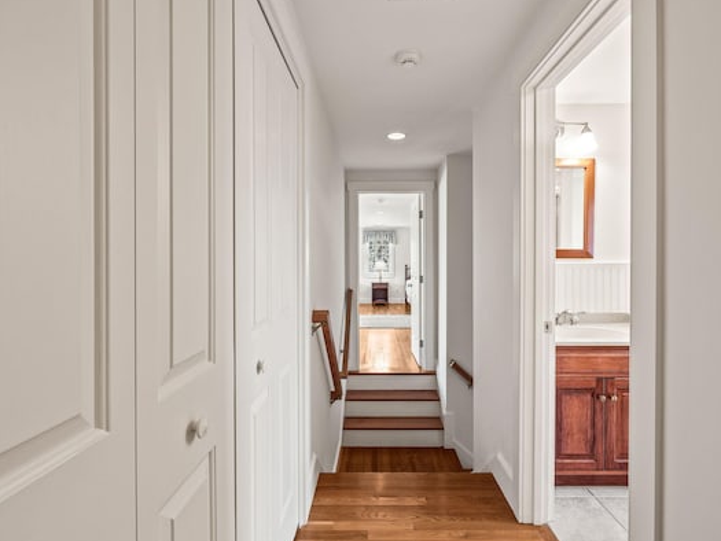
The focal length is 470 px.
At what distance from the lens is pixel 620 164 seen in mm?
3099

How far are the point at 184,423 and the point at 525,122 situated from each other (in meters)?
1.84

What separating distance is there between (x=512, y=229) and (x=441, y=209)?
9.07ft

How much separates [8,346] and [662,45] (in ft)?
4.39

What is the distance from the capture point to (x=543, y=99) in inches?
80.4

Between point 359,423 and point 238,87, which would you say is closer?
point 238,87

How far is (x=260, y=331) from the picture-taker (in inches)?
57.1

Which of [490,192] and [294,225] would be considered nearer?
[294,225]

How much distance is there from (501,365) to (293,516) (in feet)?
4.04

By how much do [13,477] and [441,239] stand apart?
15.3 ft

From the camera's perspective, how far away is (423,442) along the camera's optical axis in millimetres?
4403

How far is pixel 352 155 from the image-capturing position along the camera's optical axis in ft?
14.9

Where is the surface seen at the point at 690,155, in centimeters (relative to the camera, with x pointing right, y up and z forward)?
(71, 25, 97)

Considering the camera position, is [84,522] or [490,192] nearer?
[84,522]

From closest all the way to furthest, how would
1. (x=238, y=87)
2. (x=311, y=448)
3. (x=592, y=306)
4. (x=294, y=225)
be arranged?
(x=238, y=87) → (x=294, y=225) → (x=311, y=448) → (x=592, y=306)

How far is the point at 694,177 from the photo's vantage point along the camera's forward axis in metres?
0.96

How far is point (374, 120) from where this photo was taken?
3386 mm

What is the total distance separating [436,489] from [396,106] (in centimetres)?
233

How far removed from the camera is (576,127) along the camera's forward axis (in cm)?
312

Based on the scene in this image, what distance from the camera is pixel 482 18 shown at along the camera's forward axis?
191 centimetres

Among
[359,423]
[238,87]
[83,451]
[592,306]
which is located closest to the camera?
[83,451]

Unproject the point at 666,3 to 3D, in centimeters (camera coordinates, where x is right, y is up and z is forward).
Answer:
(71, 62, 103)

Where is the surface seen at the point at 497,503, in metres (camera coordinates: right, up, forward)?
(0.68, -1.15, 2.29)
